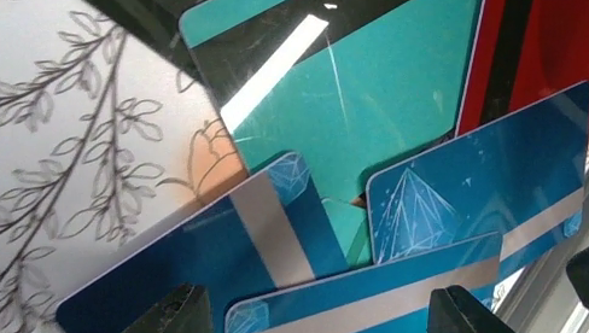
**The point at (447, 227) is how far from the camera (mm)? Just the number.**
138

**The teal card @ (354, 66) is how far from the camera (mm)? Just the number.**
111

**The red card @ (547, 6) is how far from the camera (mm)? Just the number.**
134

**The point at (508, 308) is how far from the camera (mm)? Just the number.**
172

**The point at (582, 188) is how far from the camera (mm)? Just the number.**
167

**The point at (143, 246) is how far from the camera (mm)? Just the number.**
99

